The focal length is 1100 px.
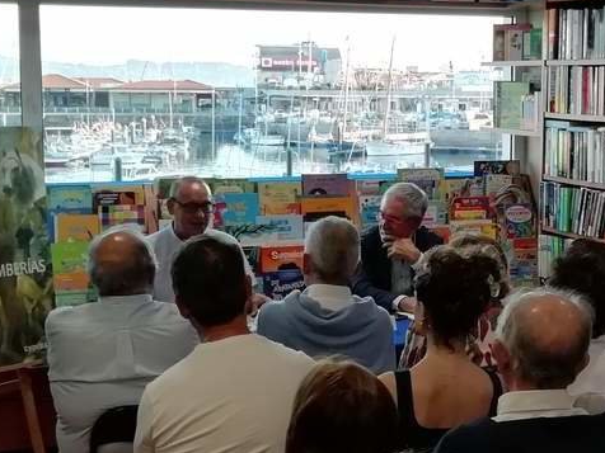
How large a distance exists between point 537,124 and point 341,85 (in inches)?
48.7

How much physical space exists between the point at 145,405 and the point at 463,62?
4775mm

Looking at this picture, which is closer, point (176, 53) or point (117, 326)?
point (117, 326)

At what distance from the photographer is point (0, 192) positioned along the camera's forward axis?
16.1 ft

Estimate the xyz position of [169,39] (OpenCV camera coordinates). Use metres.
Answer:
(-0.76, -1.08, 6.53)

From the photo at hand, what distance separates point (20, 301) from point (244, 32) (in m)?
2.39

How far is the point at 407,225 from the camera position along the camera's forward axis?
200 inches

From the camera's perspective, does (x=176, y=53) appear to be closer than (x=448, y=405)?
No

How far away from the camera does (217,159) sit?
263 inches

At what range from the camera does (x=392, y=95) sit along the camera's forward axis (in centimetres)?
696

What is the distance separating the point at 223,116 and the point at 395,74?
113 cm

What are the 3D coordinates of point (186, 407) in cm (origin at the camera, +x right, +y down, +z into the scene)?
(-28, 44, 275)

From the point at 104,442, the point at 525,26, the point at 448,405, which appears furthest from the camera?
the point at 525,26

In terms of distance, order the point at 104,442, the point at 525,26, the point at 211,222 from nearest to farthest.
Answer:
the point at 104,442 < the point at 211,222 < the point at 525,26

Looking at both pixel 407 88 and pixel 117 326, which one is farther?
pixel 407 88

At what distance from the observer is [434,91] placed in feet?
23.1

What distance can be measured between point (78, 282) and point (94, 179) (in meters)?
0.95

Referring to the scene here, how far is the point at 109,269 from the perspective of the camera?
3.61m

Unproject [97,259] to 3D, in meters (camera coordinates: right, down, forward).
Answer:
(-0.64, 0.10, 3.63)

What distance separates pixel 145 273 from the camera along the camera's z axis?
3.66 meters

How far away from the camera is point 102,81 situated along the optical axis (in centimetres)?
642

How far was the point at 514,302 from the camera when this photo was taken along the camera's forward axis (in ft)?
8.04

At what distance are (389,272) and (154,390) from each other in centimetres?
252
